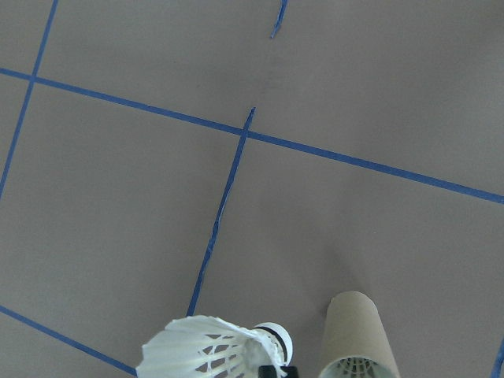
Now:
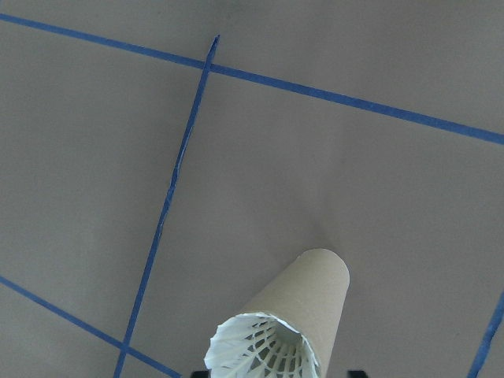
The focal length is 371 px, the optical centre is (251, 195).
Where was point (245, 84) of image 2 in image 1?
[279, 149]
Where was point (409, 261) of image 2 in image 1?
[428, 301]
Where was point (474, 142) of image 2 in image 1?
[477, 200]
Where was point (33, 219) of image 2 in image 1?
[73, 269]
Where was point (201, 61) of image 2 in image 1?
[238, 128]
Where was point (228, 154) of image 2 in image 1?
[266, 209]
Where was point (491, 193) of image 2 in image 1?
[493, 242]
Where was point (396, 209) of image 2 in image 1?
[416, 256]
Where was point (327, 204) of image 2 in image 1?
[356, 252]
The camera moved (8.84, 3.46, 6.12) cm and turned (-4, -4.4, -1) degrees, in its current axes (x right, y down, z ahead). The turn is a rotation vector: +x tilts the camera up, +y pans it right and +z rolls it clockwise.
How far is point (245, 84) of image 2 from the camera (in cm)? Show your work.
Same point in image 1: (279, 149)
Lens distortion: small
Without the rotation = (279, 149) rotated by (4, 4.4, 1) degrees = (309, 123)
Parallax in x = 309 − 245 = 64 px
Pixels from centre = 309 − 251 = 58 px
Depth = (focal length × move right − pixels from centre × move ahead) ÷ parallax = (371 × 8.84 − 58 × 6.12) ÷ 64 = (3279.64 − 354.96) ÷ 64 = 2924.68 ÷ 64 = 45.7 cm
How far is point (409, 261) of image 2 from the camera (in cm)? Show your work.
Same point in image 1: (428, 301)
Lens distortion: small
Without the rotation = (428, 301) rotated by (4, 4.4, 1) degrees = (459, 281)
Parallax in x = 459 − 409 = 50 px
Pixels from centre = 459 − 251 = 208 px
Depth = (focal length × move right − pixels from centre × move ahead) ÷ parallax = (371 × 8.84 − 208 × 6.12) ÷ 50 = (3279.64 − 1272.96) ÷ 50 = 2006.68 ÷ 50 = 40.1 cm
